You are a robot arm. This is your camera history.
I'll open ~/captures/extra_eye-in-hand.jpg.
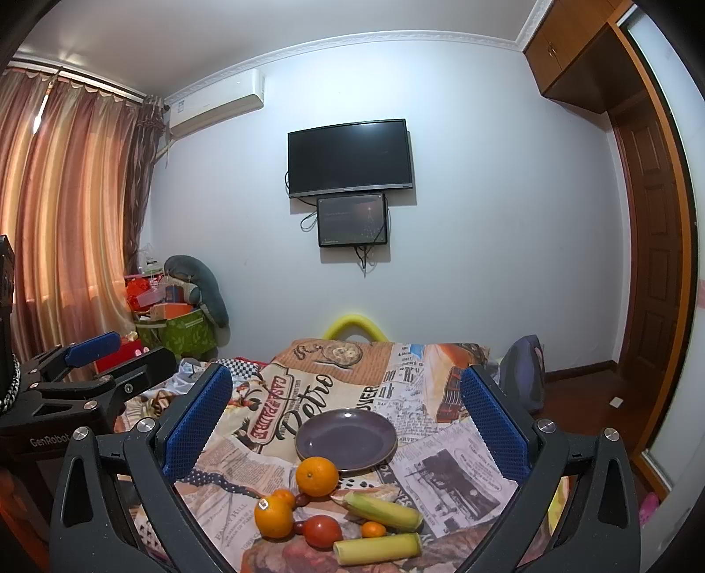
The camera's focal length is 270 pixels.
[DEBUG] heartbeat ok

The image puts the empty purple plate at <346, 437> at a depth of 0.49 metres.
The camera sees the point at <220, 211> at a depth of 1.71 metres.
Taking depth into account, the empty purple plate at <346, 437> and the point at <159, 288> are 1.63 metres apart.
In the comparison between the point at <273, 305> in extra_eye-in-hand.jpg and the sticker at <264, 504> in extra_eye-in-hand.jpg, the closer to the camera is the sticker at <264, 504> in extra_eye-in-hand.jpg.
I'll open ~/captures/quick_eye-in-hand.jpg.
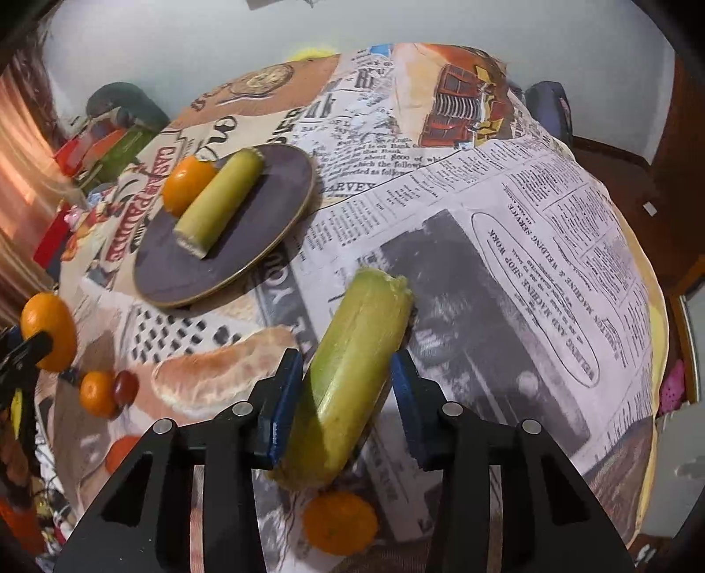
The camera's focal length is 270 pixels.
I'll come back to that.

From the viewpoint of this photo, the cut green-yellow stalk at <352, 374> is 0.10 metres away.
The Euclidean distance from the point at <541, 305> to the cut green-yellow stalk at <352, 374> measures 0.12 metres.
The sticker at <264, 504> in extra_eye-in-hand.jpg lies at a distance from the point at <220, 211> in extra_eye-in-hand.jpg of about 1.84 metres.
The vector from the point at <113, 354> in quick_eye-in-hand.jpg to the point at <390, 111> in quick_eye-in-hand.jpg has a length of 0.38 metres.
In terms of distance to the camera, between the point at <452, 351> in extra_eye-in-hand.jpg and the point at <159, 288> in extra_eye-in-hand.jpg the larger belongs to the point at <159, 288> in extra_eye-in-hand.jpg.
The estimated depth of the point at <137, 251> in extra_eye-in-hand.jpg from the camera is 1.71 metres.
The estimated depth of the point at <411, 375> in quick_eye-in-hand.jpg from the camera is 0.10 metres.
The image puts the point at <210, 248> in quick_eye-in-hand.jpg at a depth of 0.21 metres.
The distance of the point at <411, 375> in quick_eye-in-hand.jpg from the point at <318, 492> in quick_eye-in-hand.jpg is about 0.08 metres.
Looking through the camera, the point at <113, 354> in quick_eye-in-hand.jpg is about 0.18 metres away.
